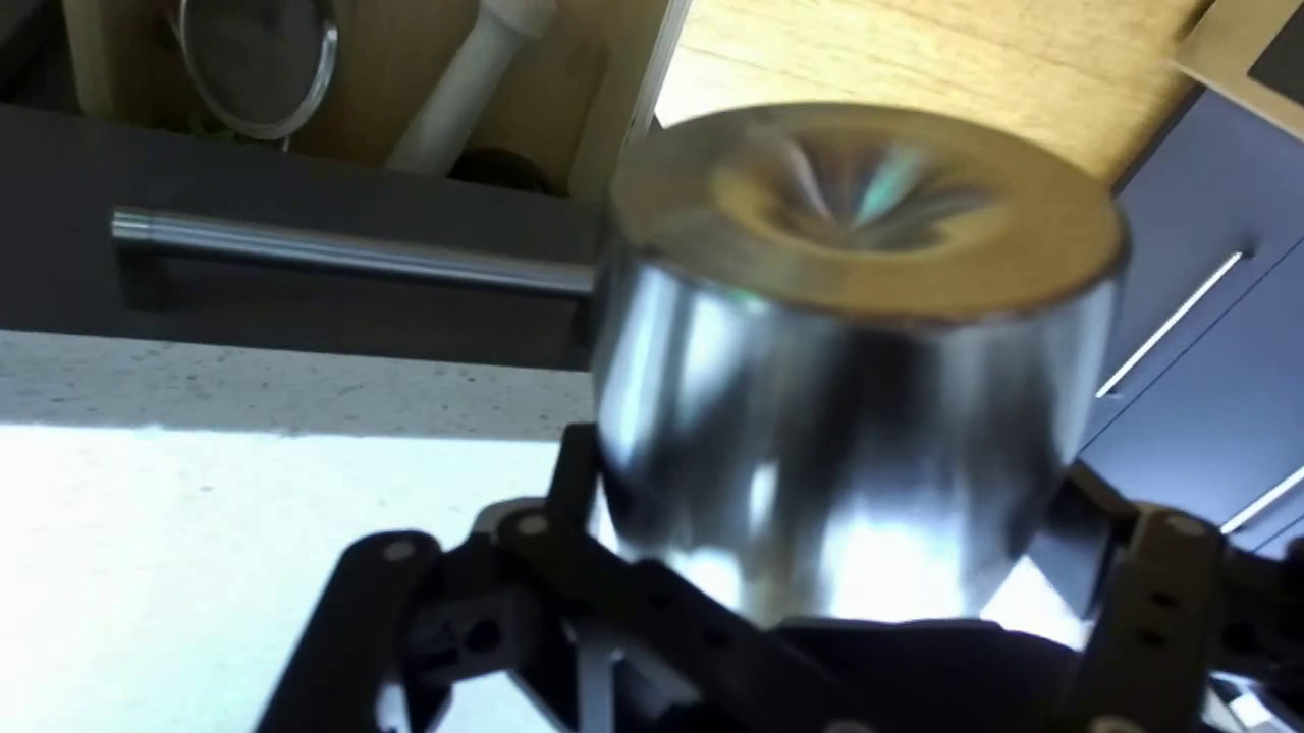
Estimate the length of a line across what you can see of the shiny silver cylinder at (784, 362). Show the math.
Physical size ≈ 7.8 cm
Edges: (598, 342), (1092, 395)
Size in pixels = √((1092 − 598)² + (395 − 342)²) = 497 px
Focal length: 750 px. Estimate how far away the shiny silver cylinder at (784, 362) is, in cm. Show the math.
Depth = focal length × physical size / size in pixels = 750 × 7.8 / 497 = 11.8 cm
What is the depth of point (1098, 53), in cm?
123.0
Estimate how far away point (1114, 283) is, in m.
0.105
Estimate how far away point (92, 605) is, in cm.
25.1
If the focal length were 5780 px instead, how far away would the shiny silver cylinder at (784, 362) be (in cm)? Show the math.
Depth = focal length × physical size / size in pixels = 5780 × 7.8 / 497 = 90.7 cm
